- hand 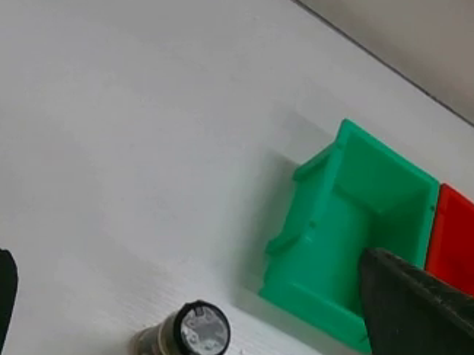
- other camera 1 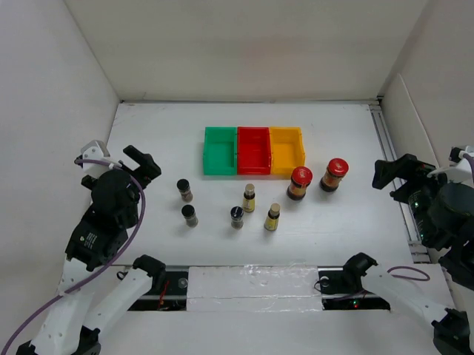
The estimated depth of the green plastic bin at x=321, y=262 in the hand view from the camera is 56 cm.
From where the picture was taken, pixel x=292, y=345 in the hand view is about 51 cm away.
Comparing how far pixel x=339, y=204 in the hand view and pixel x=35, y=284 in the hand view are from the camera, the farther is pixel x=339, y=204 in the hand view.
